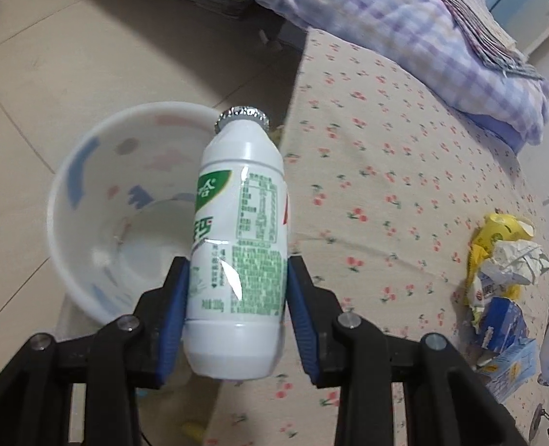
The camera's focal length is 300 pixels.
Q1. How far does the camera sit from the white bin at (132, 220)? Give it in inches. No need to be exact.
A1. 14 inches

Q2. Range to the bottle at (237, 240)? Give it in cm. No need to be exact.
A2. 11 centimeters

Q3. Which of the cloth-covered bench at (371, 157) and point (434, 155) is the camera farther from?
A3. point (434, 155)

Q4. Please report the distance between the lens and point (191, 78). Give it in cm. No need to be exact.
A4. 63 centimeters

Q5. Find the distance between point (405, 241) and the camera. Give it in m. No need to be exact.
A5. 0.27 meters

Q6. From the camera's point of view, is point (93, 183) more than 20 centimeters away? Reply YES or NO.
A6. YES

